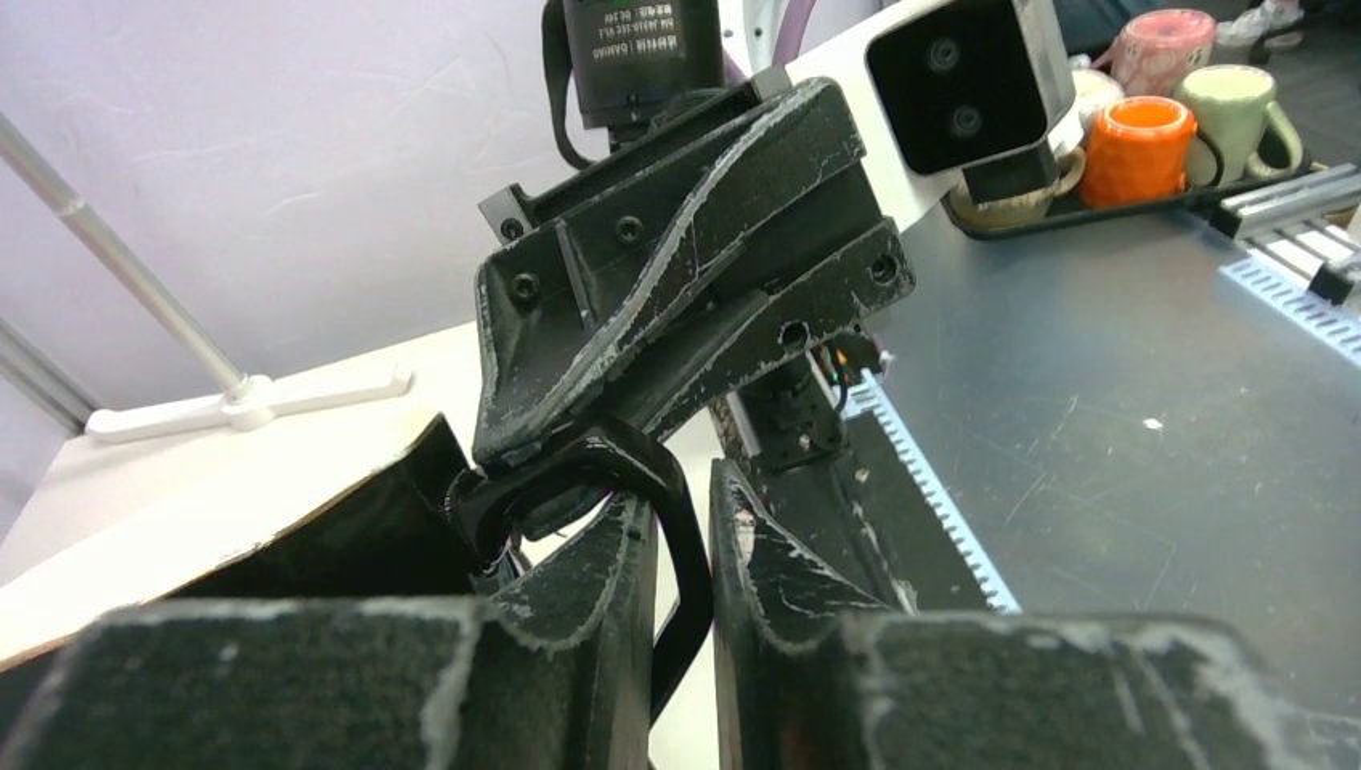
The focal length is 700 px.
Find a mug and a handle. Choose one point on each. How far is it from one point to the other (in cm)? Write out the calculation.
Mug: pixel (1226, 92), depth ≈ 65.8 cm
Handle: pixel (1278, 124), depth ≈ 66.0 cm
Offset across the image ≈ 5.9 cm
Depth offset = 66.0 − 65.8 = 0.2 cm
Distance = √(offset across the image² + depth offset²) = √(5.9² + 0.2²) = 5.9 cm
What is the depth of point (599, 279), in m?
0.17
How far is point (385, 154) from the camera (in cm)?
70.7
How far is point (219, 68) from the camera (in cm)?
62.5
